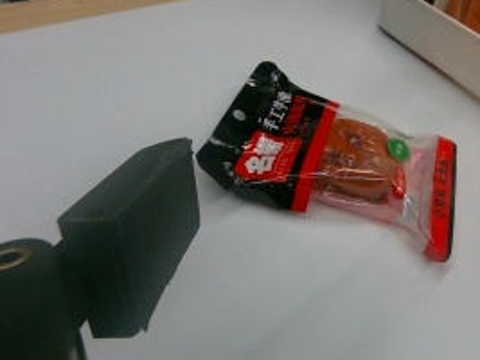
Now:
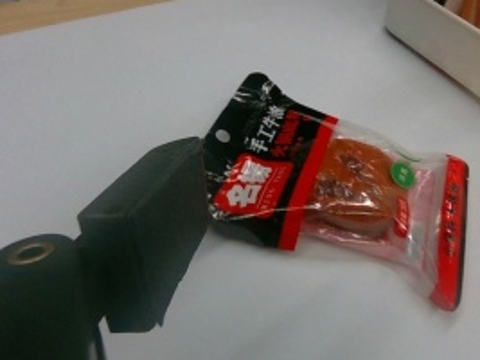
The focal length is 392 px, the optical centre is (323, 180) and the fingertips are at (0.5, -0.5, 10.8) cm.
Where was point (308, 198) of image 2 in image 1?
[317, 167]
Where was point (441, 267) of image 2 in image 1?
[434, 226]
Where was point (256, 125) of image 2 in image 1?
[267, 107]
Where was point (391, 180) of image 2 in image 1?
[388, 154]
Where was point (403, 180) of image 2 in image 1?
[399, 154]
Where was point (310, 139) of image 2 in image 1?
[315, 119]
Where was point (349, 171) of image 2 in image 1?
[352, 145]
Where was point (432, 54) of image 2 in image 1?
[422, 49]
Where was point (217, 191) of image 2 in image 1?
[237, 161]
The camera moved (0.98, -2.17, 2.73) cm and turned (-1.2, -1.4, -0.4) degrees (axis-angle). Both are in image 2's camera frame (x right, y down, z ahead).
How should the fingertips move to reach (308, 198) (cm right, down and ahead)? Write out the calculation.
Match in image 1: (317, 167)
Lens distortion: small
With the camera's turn undone = (317, 167) rotated by (1.2, 1.4, 0.4) degrees = (327, 159)
Parallax in y = 159 - 198 = -39 px
Pixels from centre = 159 - 180 = -21 px
Depth = (focal length · move down - pixels from centre · move ahead) / parallax = (392 · (-2.17) - (-21) · 2.73) / (-39) = (-850.64 - (-57.33)) / (-39) = -793.31 / (-39) = 20.3 cm
Right of the camera = (x - centre x) · depth / focal length = (308 - 323) · 20.3 / 392 = -0.8 cm
Down from the camera = (y - centre y) · depth / focal length = (198 - 180) · 20.3 / 392 = 0.9 cm
From the fingertips = (right, down, depth) - fingertips = (-0.8, 0.9, 20.3) - (0.5, -0.5, 10.8) = (-1.3, 1.4, 9.5) cm
Between the fingers? no
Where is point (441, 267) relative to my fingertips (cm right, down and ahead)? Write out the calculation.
Match in image 1: (434, 226)
Lens distortion: small
With the camera's turn undone = (434, 226) rotated by (1.2, 1.4, 0.4) degrees = (444, 219)
Parallax in y = 219 - 267 = -48 px
Pixels from centre = 219 - 180 = 39 px
Depth = (focal length · move down - pixels from centre · move ahead) / parallax = (392 · (-2.17) - 39 · 2.73) / (-48) = (-850.64 - 106.47) / (-48) = -957.11 / (-48) = 19.9 cm
Right of the camera = (x - centre x) · depth / focal length = (441 - 323) · 19.9 / 392 = 6.0 cm
Down from the camera = (y - centre y) · depth / focal length = (267 - 180) · 19.9 / 392 = 4.4 cm
From the fingertips = (right, down, depth) - fingertips = (6.0, 4.4, 19.9) - (0.5, -0.5, 10.8) = (5.5, 4.9, 9.1) cm
Between the fingers? no
